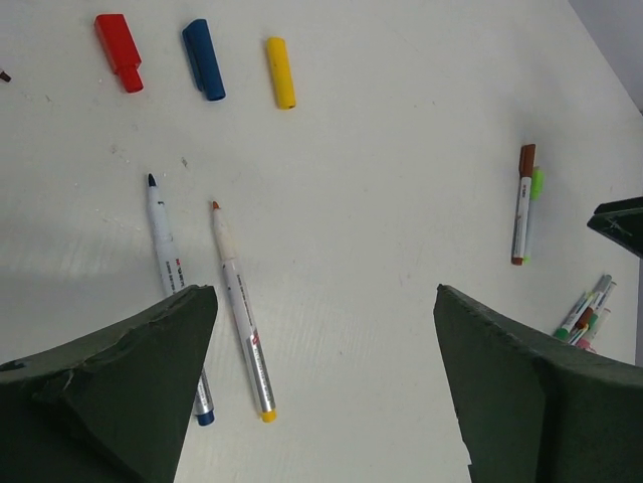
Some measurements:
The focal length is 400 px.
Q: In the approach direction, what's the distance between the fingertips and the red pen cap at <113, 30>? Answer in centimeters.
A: 11.3 cm
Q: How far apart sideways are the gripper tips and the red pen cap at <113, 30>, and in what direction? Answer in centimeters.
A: Left by 10.0 cm
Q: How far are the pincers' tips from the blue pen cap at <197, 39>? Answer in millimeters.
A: 158 mm
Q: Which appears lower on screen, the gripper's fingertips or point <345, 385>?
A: Point <345, 385>
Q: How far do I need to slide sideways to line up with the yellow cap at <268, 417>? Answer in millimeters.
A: Left by 32 mm
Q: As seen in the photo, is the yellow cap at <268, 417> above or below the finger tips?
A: Below
